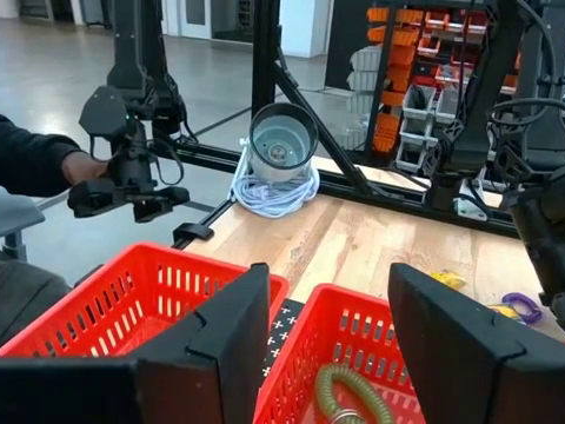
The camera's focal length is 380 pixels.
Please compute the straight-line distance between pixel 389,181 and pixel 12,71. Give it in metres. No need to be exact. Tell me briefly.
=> Roughly 4.9 meters in a straight line.
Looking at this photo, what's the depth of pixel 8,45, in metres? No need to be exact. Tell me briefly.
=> About 5.2 meters from the camera.
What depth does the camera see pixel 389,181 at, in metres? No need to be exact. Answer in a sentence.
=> That's 0.8 meters.
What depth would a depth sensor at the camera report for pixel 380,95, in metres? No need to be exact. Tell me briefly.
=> Depth: 2.7 meters.
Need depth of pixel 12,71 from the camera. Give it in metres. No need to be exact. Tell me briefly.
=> About 4.2 meters.
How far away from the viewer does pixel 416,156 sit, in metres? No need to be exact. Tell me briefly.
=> Roughly 2.4 meters.
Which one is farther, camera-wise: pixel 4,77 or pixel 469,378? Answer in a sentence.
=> It's pixel 4,77.
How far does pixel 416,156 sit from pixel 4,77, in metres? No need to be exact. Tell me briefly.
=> Approximately 4.3 meters.
